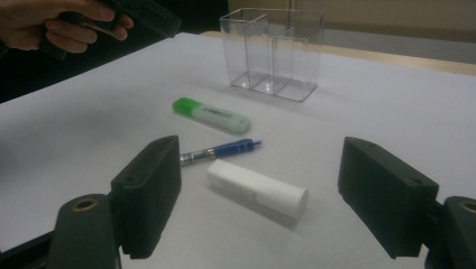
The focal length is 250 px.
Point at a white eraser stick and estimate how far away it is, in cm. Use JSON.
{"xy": [268, 192], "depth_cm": 19.5}
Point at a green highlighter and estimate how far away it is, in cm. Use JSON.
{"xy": [220, 118], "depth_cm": 30.0}
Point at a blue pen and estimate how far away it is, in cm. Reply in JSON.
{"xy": [245, 145], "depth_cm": 26.3}
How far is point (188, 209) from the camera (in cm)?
21.7
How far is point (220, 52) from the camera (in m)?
0.517
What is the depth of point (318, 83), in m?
0.370
